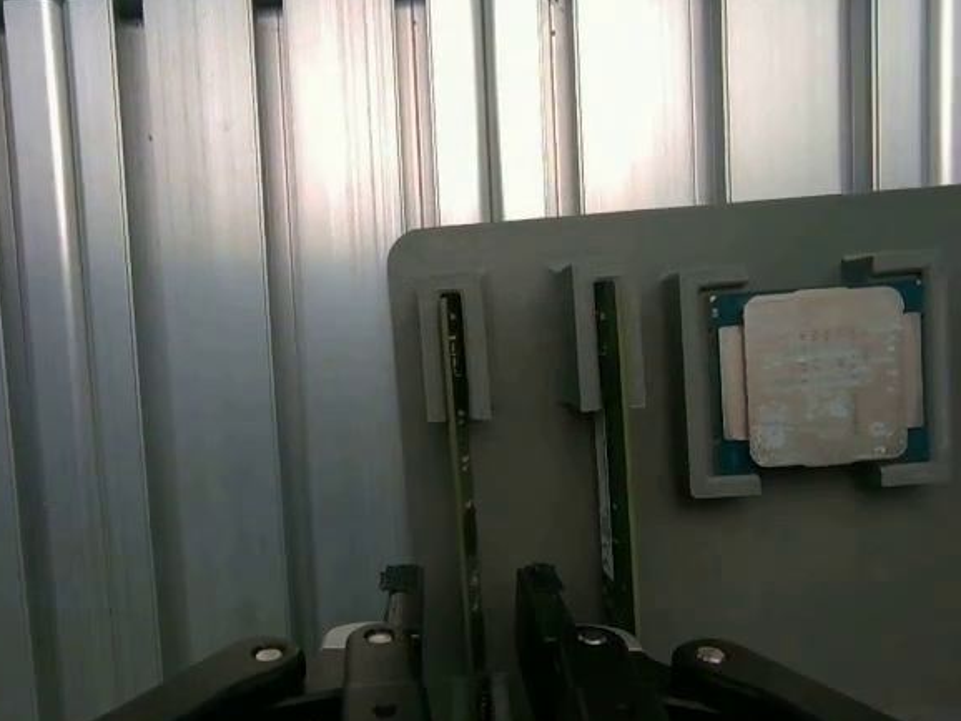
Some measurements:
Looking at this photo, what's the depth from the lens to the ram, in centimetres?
16.2
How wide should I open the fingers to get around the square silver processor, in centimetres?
3.8
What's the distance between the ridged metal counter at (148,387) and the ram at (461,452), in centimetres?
9.5
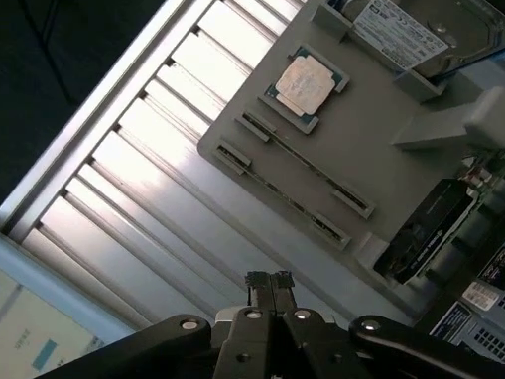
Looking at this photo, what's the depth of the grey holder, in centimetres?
36.0
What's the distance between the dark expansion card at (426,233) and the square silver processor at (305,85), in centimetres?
15.8
